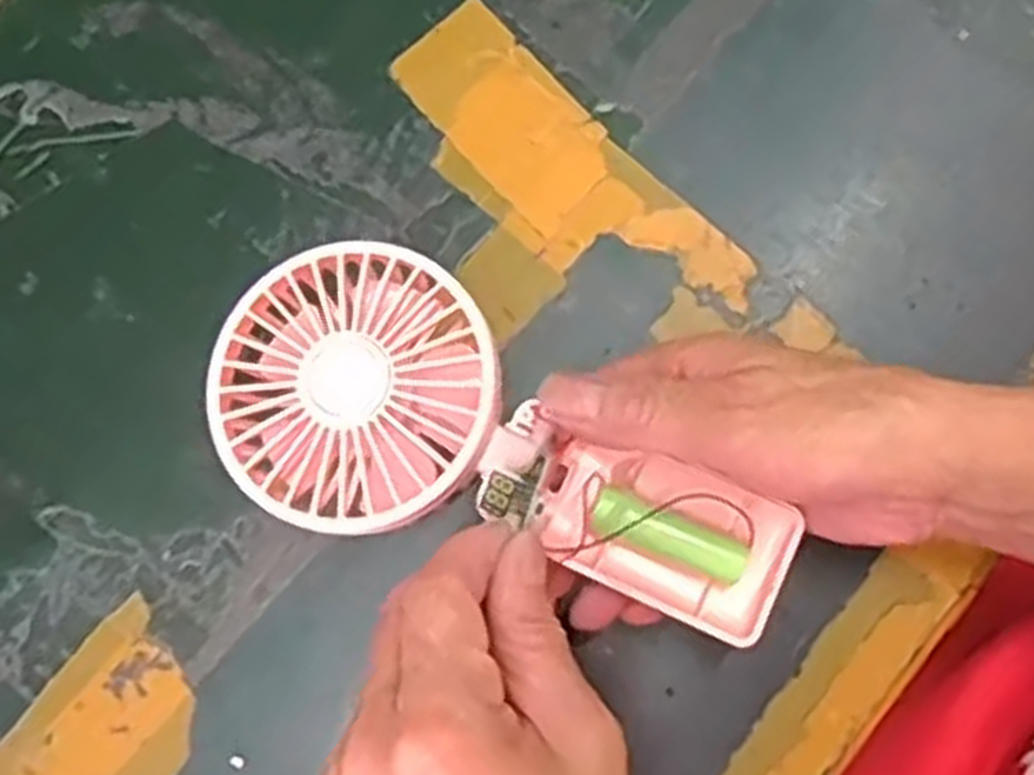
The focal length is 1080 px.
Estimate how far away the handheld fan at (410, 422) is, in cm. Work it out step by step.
Endpoints: (208, 365), (805, 528)
True span ≈ 18.8 cm
Span in the image = sqrt((805 - 208)^2 + (528 - 365)^2) = 619 px
Depth = focal length * true span / span in the image = 1080 * 18.8 / 619 = 32.8 cm
